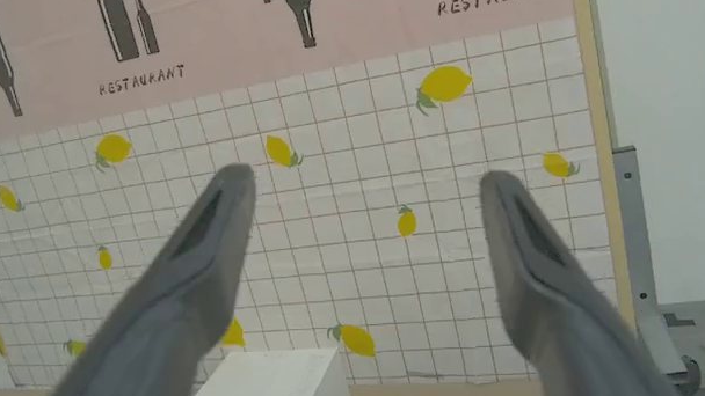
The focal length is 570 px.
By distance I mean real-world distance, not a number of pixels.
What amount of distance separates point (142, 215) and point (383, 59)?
540 mm

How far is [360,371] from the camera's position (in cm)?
103.6

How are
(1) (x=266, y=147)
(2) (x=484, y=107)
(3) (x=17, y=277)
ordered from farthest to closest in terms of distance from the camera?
(3) (x=17, y=277), (1) (x=266, y=147), (2) (x=484, y=107)

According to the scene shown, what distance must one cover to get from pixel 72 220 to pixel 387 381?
0.663 metres

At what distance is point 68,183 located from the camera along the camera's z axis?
1.074 meters

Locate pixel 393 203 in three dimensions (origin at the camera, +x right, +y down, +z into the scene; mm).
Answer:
(65, 8, 908)

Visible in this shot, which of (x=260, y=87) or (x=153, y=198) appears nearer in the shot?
(x=260, y=87)

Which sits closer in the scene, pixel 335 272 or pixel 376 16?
pixel 376 16

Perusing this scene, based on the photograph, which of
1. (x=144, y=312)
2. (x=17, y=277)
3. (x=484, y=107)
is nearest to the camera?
(x=144, y=312)

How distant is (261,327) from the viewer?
1.066m

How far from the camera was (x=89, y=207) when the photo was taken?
1080 mm

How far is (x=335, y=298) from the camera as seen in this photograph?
0.999 m

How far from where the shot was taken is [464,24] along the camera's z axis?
0.788m

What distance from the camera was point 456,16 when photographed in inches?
31.03

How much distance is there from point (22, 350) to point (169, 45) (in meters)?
0.800

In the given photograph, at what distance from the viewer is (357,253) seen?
37.70 inches

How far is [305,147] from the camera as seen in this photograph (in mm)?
920

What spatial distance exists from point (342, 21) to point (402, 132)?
0.191m

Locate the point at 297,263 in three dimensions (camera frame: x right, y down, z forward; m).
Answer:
(-0.094, 0.111, 0.998)

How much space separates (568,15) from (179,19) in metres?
0.594

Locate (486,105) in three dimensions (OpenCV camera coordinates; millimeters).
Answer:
(193, -132, 815)

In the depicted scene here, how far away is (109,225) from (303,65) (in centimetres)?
50.5
